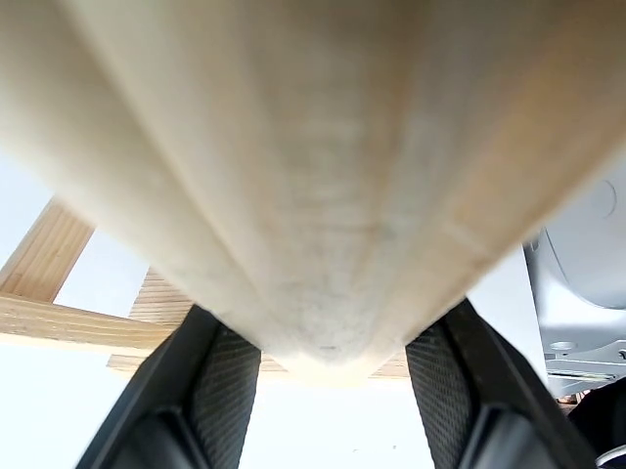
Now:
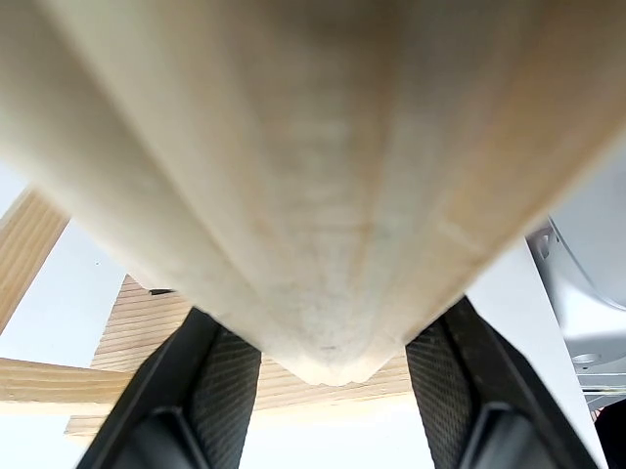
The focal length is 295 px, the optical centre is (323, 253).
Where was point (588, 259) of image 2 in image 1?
[566, 256]
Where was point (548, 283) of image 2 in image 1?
[533, 274]
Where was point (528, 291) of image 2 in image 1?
[512, 280]
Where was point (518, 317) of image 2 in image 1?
[499, 303]
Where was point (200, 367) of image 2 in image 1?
on the gripper
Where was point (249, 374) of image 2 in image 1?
on the gripper
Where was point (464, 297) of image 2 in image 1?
on the gripper
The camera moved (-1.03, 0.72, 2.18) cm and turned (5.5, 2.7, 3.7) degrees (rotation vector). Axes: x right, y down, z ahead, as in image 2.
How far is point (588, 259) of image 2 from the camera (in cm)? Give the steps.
Match in image 1: (566, 256)
Lens distortion: small
Without the rotation = (566, 256) rotated by (-5.5, -2.7, -3.7) degrees = (545, 269)
Shift in x = 545 − 588 = -43 px
Pixels from centre = 545 − 323 = 222 px
Depth = (focal length × move right − pixels from centre × move ahead) / shift = (295 × (-1.03) − 222 × 2.18) / (-43) = (-303.85 − 483.96) / (-43) = -787.81 / (-43) = 18.3 cm
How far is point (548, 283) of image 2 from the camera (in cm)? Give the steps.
Match in image 1: (533, 274)
Lens distortion: small
Without the rotation = (533, 274) rotated by (-5.5, -2.7, -3.7) degrees = (516, 289)
Shift in x = 516 − 548 = -32 px
Pixels from centre = 516 − 323 = 193 px
Depth = (focal length × move right − pixels from centre × move ahead) / shift = (295 × (-1.03) − 193 × 2.18) / (-32) = (-303.85 − 420.74) / (-32) = -724.59 / (-32) = 22.6 cm
